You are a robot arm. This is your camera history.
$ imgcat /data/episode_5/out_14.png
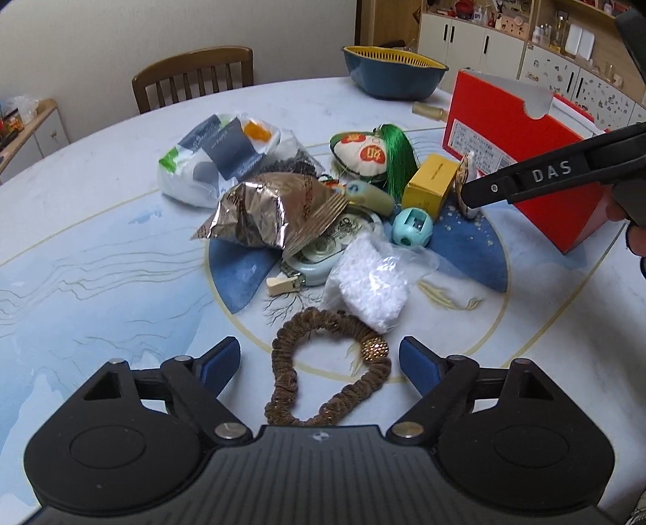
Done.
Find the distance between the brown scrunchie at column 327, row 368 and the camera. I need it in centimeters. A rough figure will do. Roughly 16 centimeters
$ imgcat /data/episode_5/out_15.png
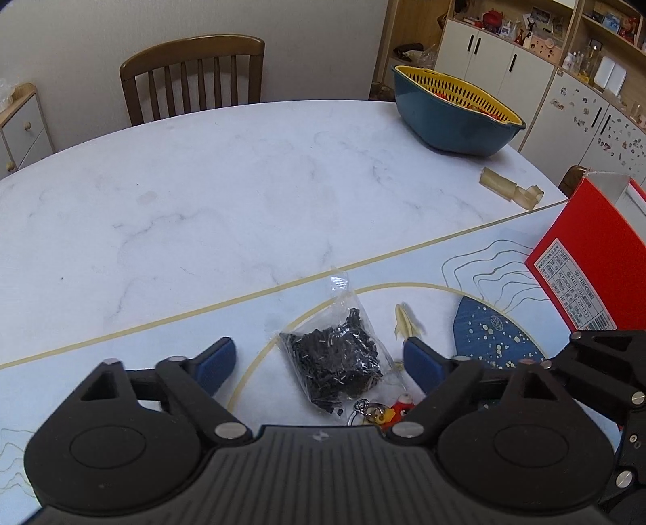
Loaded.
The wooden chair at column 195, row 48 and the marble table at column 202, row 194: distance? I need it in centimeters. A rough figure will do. Roughly 79 centimeters
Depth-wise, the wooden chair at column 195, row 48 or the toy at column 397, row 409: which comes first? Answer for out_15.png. The toy
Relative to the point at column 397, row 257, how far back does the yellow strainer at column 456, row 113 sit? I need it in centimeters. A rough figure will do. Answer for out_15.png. Roughly 5 centimeters
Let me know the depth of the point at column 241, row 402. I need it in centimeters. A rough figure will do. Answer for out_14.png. Roughly 15 centimeters
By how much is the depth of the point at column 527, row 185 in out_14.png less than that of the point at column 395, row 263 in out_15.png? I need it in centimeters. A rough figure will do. 9 centimeters
